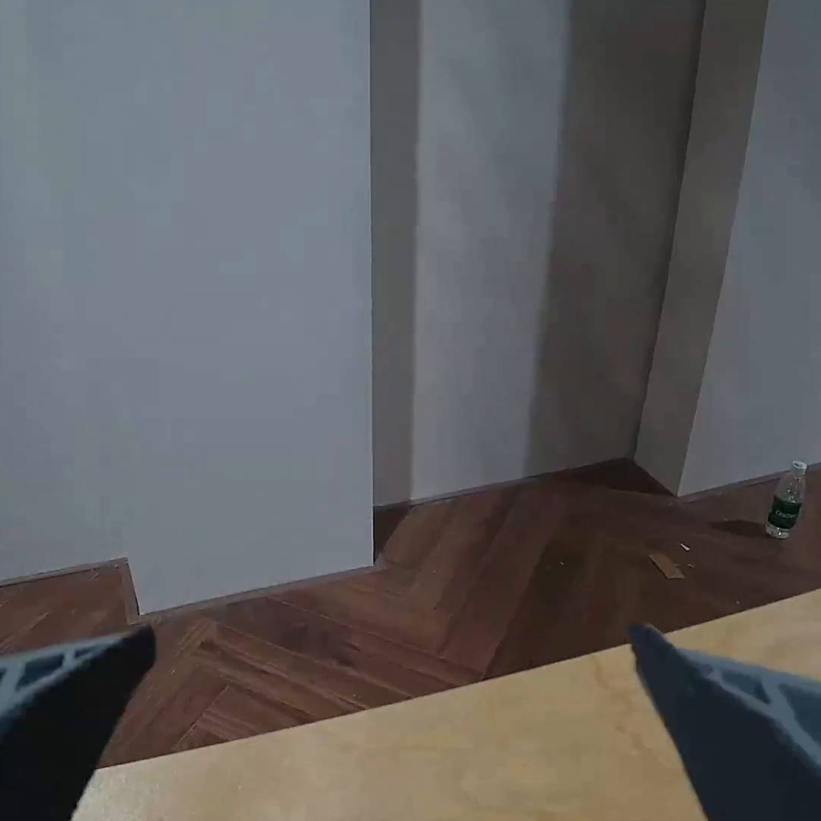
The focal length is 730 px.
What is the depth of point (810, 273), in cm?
159.6
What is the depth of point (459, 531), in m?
1.652
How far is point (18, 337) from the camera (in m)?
1.278
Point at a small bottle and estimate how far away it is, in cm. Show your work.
Position in the image: (785, 507)
Edges: (776, 537), (801, 461)
Apparent size = sqrt((801 - 776)^2 + (537 - 461)^2) = 80 px
True size: about 18.2 cm
Distance = focal length * true size / apparent size = 730 * 18.2 / 80 = 166.1 cm
